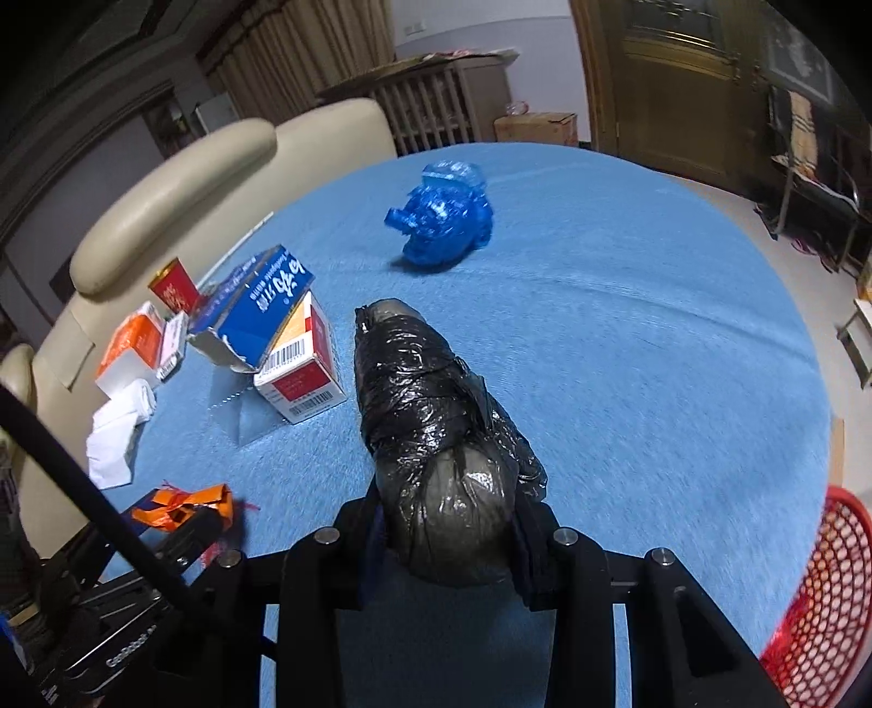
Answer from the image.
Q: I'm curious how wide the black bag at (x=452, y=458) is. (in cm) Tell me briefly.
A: A grasp on the black bag at (x=452, y=458) requires a jaw opening of about 4.7 cm.
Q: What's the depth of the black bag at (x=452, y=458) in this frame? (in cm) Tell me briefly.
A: The black bag at (x=452, y=458) is at a depth of 9.3 cm.
